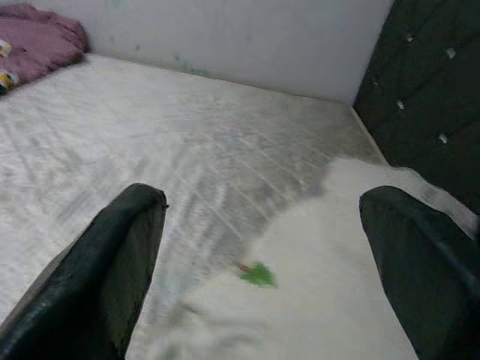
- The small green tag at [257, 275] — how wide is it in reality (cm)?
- 3.8 cm
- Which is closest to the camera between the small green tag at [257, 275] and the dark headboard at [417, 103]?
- the small green tag
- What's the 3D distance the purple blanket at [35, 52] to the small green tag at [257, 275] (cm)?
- 126.2 cm
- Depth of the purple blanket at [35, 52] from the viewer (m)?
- 1.152 m
